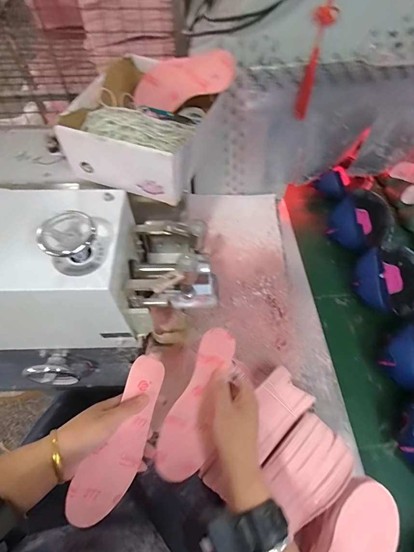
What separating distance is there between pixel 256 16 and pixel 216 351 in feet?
1.755

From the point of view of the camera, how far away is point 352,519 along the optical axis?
0.421m

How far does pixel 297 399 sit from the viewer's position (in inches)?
20.55

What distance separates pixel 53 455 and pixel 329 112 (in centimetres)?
75.0

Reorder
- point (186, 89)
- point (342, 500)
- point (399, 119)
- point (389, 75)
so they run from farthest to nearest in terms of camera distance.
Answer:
point (399, 119) > point (389, 75) > point (186, 89) > point (342, 500)

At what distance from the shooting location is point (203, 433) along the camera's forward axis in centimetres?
42.0

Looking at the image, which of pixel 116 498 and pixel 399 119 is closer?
pixel 116 498

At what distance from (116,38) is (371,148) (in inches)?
24.71

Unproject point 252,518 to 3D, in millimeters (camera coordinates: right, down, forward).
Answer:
(48, 255, 327)

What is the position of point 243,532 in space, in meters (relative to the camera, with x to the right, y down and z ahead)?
(0.038, 0.265, 0.322)

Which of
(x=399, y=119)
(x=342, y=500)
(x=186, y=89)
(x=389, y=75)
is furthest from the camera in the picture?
(x=399, y=119)

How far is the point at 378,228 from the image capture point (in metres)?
0.818

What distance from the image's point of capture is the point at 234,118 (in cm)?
64.1

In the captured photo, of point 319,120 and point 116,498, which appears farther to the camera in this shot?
point 319,120

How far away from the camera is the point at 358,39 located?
539mm

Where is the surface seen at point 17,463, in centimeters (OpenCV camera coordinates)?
(-20.3, 20.1, 33.3)

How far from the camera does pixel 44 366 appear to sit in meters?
0.535

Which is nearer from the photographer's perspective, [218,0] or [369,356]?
[218,0]

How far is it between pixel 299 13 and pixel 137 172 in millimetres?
376

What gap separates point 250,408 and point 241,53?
1.896ft

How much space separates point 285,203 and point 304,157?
0.153 meters

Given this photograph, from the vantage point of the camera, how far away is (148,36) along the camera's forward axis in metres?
0.682

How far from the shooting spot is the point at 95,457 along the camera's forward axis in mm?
388
